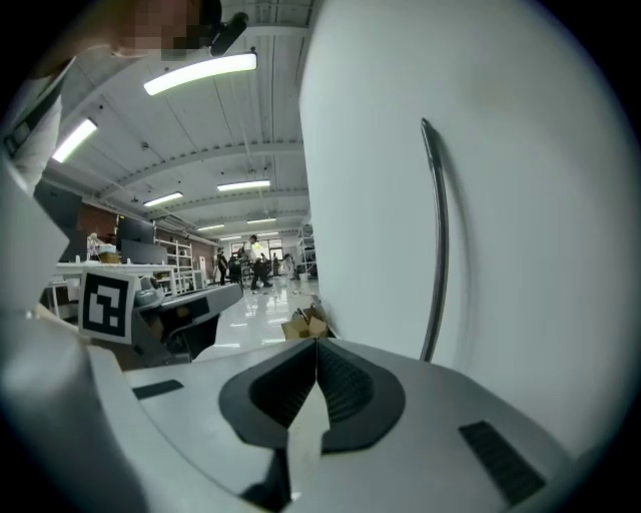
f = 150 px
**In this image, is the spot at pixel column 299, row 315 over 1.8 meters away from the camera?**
no

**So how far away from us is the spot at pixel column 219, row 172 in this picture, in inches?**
The camera is 114.0 inches from the spot at pixel column 219, row 172.

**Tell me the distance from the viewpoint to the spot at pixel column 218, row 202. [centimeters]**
391.4 centimeters.

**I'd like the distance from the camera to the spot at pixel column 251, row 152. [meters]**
Maybe 2.345 meters.

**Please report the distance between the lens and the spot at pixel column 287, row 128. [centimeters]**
Close to 213.3 centimeters.

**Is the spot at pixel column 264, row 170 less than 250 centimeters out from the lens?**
no

